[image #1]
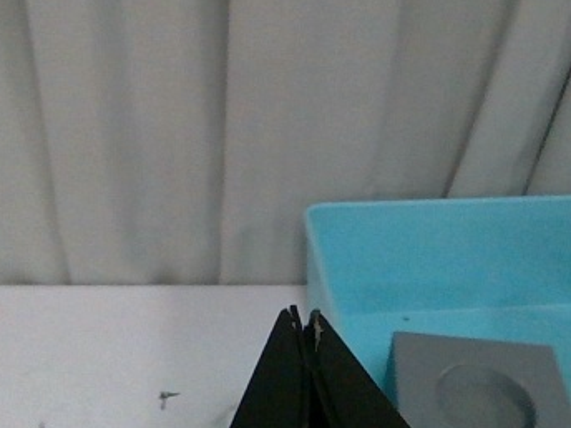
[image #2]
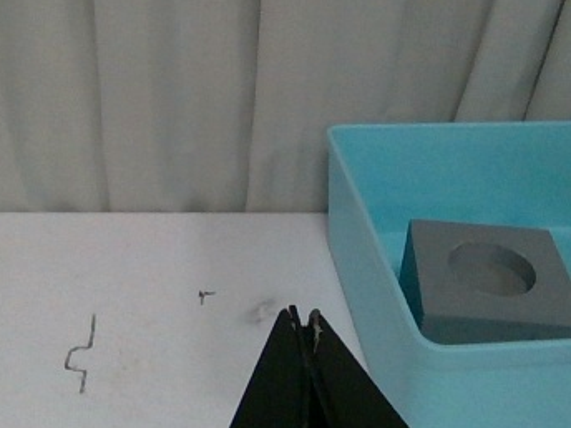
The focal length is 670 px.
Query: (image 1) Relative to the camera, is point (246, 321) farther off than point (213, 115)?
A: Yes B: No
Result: A: Yes
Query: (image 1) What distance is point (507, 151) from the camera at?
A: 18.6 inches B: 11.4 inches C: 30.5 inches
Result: A: 18.6 inches
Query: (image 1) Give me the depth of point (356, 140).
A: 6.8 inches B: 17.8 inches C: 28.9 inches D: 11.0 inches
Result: B: 17.8 inches
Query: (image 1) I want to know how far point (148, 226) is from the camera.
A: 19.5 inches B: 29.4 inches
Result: A: 19.5 inches
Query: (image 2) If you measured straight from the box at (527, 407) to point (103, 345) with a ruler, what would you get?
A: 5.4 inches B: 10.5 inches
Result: B: 10.5 inches
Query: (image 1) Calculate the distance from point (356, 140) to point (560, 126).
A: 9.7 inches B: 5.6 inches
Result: B: 5.6 inches
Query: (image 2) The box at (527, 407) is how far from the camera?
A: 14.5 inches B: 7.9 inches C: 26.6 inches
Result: A: 14.5 inches
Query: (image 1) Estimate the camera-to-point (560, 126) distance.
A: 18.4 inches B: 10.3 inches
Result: A: 18.4 inches
